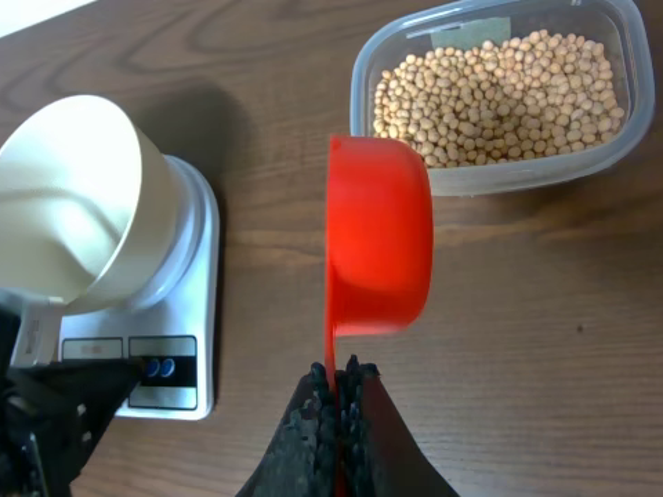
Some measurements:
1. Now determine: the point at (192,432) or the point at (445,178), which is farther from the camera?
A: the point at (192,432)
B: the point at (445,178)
A
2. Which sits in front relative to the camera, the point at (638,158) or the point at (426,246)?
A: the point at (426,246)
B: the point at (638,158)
A
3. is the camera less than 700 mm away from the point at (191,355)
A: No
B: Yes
B
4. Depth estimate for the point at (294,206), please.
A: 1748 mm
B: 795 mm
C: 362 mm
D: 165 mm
C
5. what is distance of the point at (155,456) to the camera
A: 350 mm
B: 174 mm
A
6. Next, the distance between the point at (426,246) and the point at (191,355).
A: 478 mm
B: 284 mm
B
